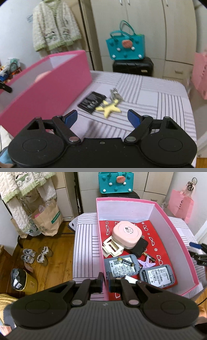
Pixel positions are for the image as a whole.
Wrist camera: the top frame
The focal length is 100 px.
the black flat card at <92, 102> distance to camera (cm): 24.5
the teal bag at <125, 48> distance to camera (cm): 71.2
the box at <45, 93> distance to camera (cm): 17.0
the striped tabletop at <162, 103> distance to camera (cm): 21.0
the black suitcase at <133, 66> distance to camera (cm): 75.5
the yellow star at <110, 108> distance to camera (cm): 21.6
